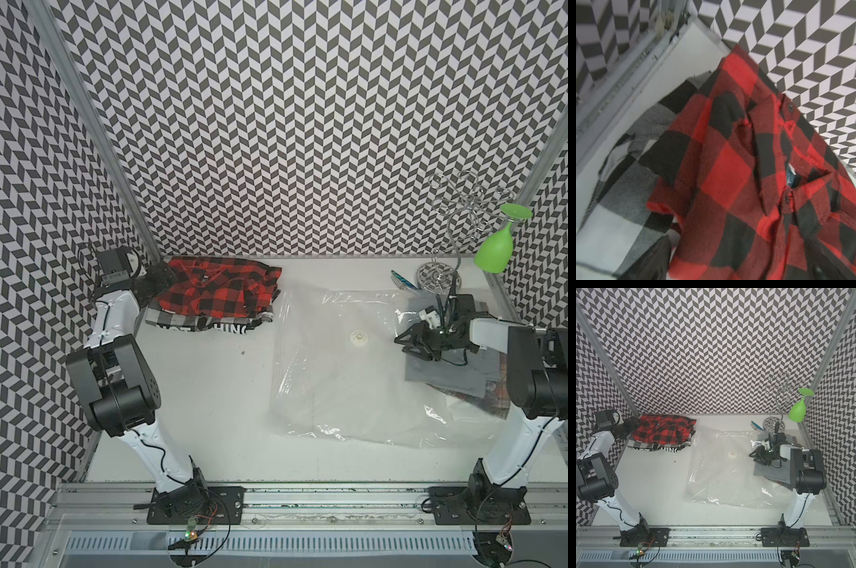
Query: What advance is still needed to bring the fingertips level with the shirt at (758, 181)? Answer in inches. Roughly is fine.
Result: 2 in
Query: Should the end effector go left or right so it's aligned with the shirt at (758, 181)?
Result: right
